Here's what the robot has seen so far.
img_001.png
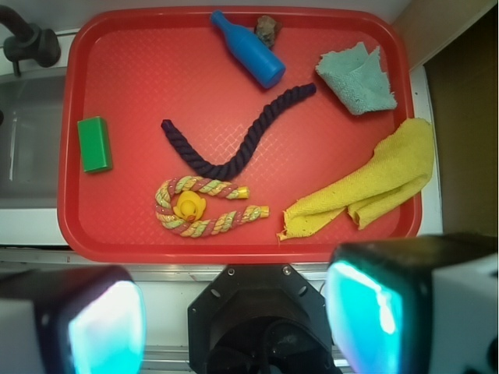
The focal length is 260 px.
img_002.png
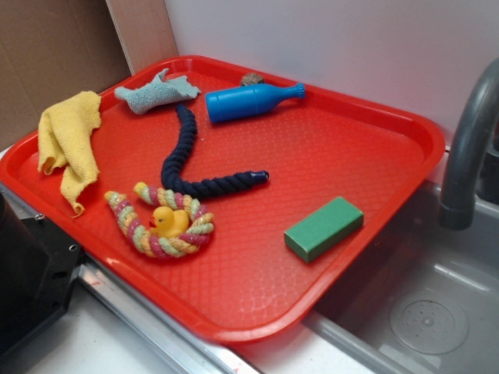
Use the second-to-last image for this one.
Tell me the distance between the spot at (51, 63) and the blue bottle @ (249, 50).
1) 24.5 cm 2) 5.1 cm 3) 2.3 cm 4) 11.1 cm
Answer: 1
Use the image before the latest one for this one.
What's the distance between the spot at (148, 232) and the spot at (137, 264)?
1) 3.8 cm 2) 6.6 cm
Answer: 1
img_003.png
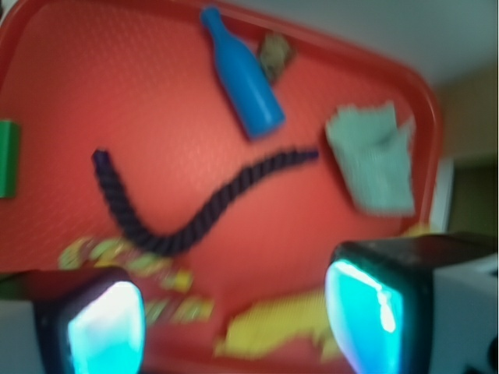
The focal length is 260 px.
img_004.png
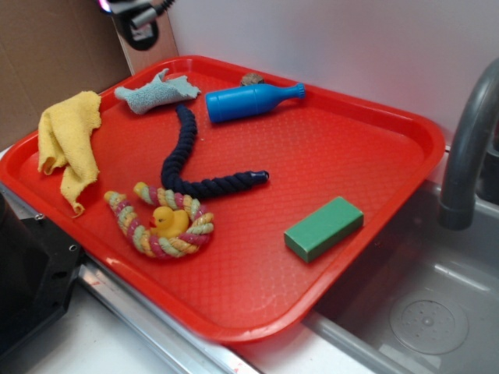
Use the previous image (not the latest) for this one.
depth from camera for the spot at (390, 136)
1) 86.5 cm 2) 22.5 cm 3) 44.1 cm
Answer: 2
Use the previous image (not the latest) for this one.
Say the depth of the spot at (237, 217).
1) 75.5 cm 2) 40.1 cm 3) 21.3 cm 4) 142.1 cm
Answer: 3
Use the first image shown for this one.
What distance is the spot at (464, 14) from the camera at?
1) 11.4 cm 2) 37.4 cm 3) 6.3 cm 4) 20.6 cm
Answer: 4
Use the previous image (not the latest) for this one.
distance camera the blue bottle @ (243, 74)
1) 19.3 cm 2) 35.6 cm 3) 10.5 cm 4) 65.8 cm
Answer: 1
